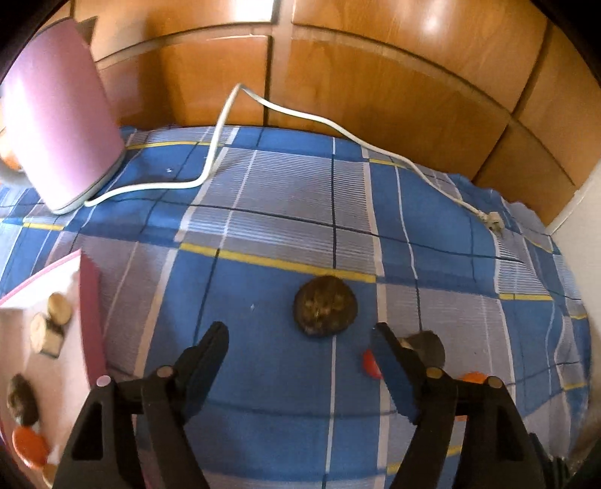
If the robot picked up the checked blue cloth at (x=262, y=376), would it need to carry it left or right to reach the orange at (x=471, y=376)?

right

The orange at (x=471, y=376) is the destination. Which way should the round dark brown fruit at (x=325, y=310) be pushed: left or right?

right

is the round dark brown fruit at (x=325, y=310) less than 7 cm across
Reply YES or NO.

YES

